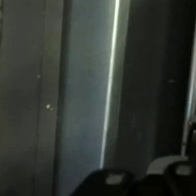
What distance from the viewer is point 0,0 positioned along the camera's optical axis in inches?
6.13

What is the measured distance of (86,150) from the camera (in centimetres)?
19.0

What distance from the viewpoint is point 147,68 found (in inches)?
9.45

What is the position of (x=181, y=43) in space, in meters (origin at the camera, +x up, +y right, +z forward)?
(0.032, 0.049, 0.258)

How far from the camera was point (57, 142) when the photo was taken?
0.192m

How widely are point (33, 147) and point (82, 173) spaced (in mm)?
24

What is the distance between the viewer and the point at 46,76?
18.0 centimetres

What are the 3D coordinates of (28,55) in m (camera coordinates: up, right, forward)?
(0.015, -0.024, 0.168)

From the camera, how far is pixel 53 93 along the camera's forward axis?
0.184m

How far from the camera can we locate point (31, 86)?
0.571ft

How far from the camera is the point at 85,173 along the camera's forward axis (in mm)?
192

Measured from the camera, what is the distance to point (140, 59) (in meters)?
0.233

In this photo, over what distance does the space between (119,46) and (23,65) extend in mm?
38

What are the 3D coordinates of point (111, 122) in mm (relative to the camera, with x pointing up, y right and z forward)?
(-10, 6, 185)
